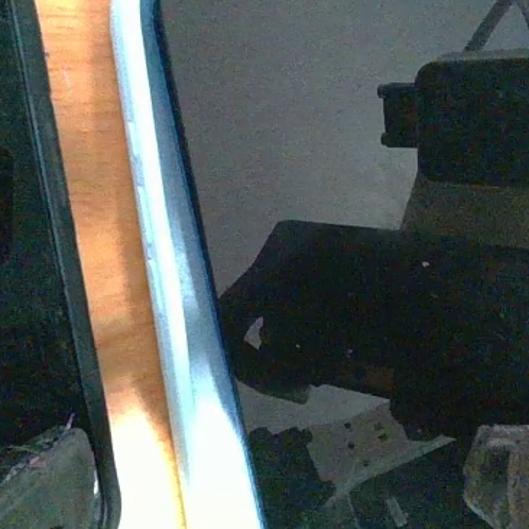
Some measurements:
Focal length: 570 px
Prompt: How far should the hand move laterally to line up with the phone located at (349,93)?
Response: right 0.3 inches

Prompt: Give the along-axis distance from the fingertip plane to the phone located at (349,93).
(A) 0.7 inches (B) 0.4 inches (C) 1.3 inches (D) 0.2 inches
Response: (C) 1.3 inches

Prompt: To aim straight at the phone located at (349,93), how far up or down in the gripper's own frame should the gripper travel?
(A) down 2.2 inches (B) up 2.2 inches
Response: (B) up 2.2 inches

